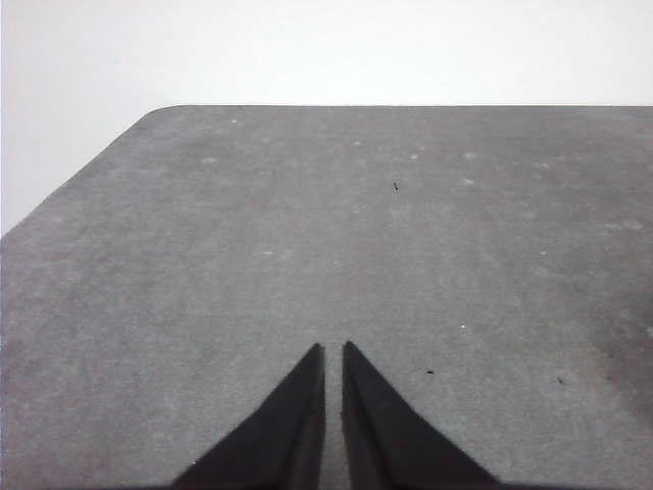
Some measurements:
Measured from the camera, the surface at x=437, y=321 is 306 mm away.
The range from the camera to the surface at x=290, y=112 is 679 mm.
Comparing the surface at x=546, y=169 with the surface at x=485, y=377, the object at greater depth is the surface at x=546, y=169.
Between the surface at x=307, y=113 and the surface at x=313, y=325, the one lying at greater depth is the surface at x=307, y=113.
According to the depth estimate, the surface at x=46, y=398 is 255 mm from the camera.
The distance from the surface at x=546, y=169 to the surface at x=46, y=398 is 491 mm.
